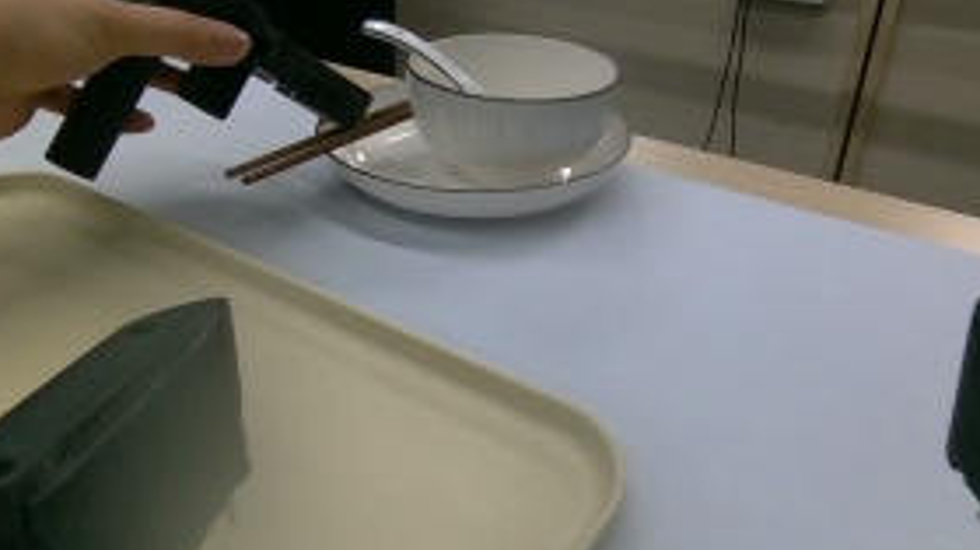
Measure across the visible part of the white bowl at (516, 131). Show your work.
Actual span ≈ 10.2 cm
Opposite edges: (414, 108), (614, 108)
Span in the image = 614 - 414 = 200 px
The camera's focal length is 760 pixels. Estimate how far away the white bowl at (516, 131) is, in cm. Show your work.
Distance = focal length × actual span / span in the image = 760 × 10.2 / 200 = 38.8 cm
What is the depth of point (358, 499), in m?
0.23
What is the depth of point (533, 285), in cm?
35.2
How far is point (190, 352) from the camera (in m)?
0.08
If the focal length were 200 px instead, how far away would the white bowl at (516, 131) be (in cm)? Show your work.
Distance = focal length × actual span / span in the image = 200 × 10.2 / 200 = 10.2 cm
